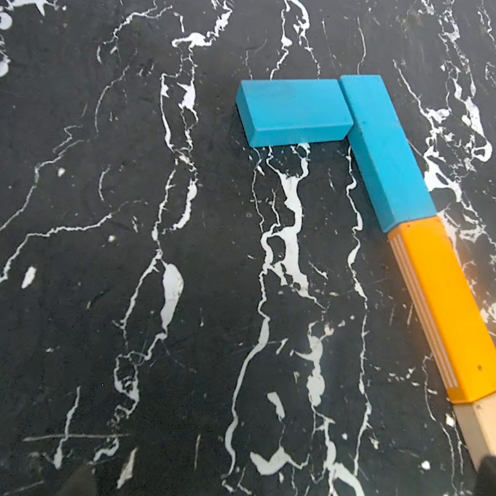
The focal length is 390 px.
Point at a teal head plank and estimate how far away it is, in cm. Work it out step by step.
Pixel: (292, 111)
Edges: (240, 115), (347, 105)
Size in the image = sqrt((347 - 240)**2 + (115 - 105)**2) = 107 px
Actual size ~ 6.1 cm
Distance from the camera = focal length * actual size / size in the image = 390 * 6.1 / 107 = 22.2 cm
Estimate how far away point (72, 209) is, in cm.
16.9
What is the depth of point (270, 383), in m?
0.170
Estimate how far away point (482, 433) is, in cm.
17.9
